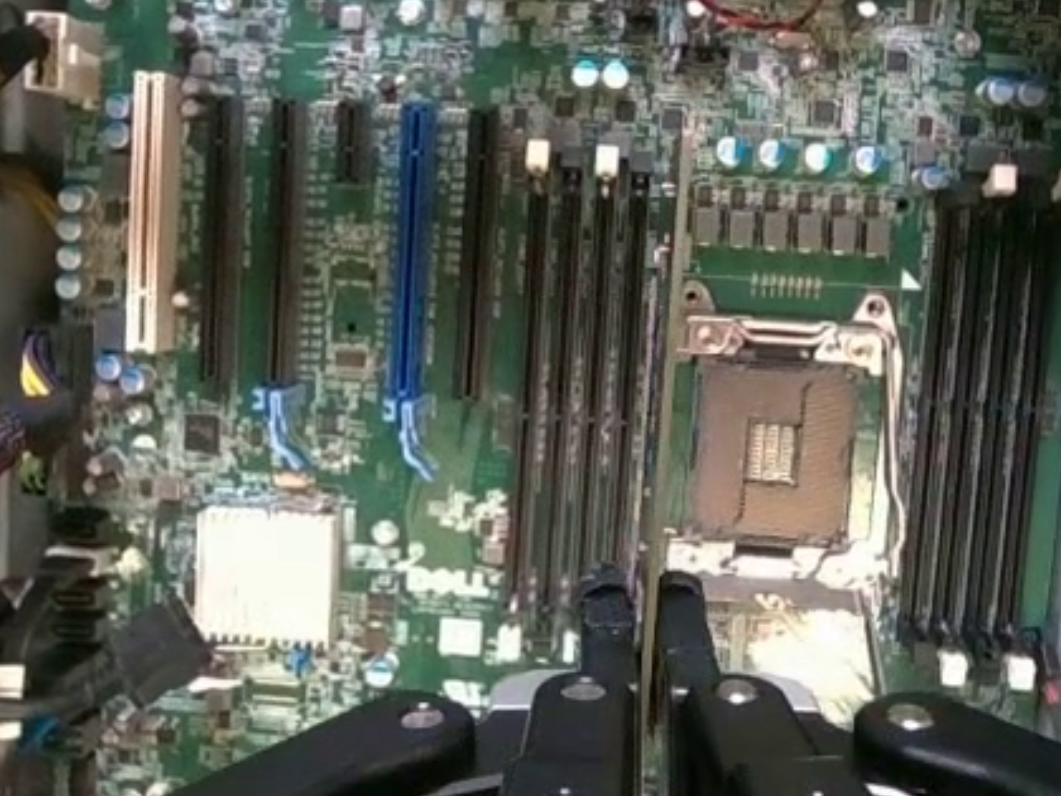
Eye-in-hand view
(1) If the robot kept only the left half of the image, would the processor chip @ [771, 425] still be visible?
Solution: no
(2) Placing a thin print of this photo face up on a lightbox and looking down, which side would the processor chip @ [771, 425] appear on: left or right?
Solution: right
